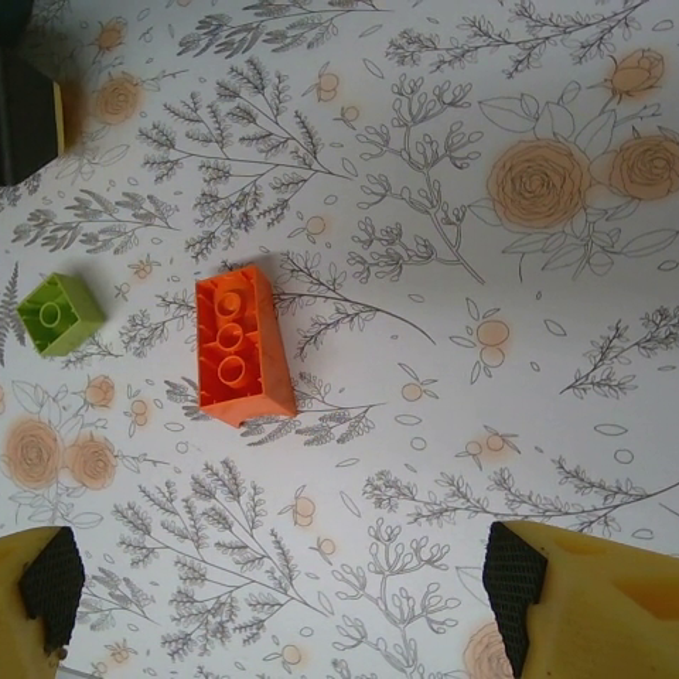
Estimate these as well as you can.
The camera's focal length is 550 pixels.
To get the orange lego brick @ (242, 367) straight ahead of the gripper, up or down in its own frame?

down

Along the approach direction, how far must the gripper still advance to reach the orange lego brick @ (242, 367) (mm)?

139

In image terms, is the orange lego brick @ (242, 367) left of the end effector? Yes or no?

yes

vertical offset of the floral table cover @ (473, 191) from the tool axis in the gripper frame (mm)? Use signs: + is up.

28

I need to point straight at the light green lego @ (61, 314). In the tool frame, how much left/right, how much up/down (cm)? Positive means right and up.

[-11.0, -3.7]

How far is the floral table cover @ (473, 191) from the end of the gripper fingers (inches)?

7.7

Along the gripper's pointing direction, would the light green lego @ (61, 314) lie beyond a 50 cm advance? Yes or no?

no

